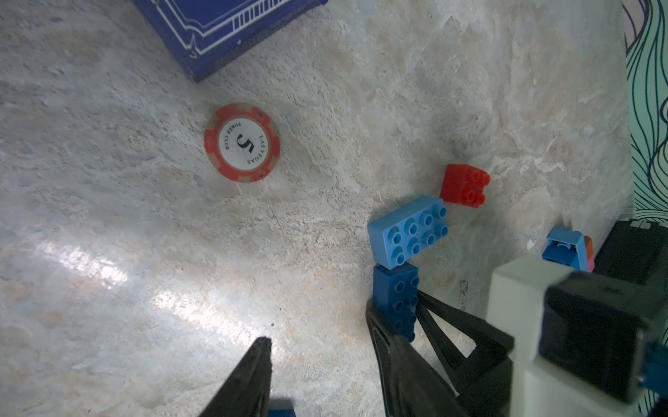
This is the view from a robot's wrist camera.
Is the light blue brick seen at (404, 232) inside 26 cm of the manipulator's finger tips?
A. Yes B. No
A
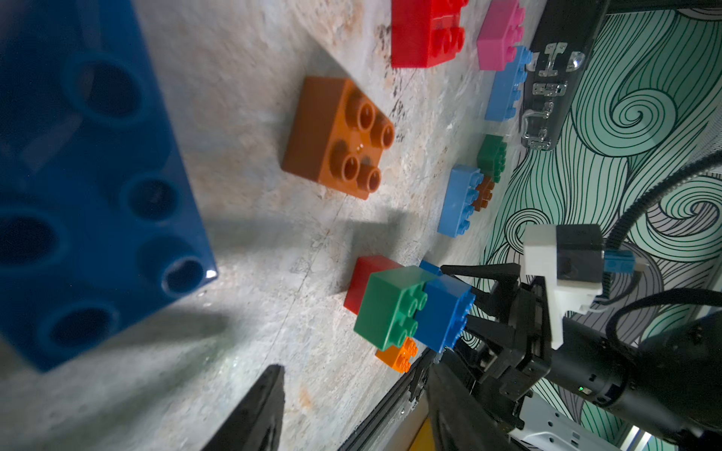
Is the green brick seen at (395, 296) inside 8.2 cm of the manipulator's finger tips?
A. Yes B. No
A
